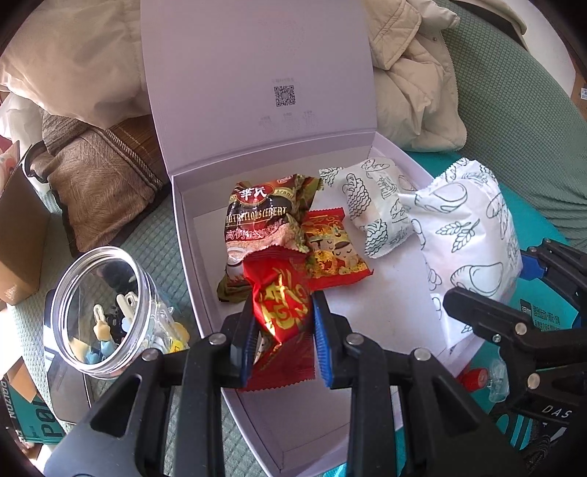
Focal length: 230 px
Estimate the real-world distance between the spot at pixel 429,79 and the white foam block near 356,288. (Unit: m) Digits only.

No white foam block in this image.

is the camera less than 0.058 metres away from the spot at pixel 121,88
Yes or no?

No.

Where in the image do you see a red cartoon snack packet, and how far from the camera (in m)?

330,253, 0.171 metres

I'm trying to tell which is farther from the camera, the spot at pixel 170,149 or the spot at pixel 317,413.

spot at pixel 170,149

Where in the image do you see a white line-drawn packet, and how far from the camera (in m)?

374,206, 0.176 metres

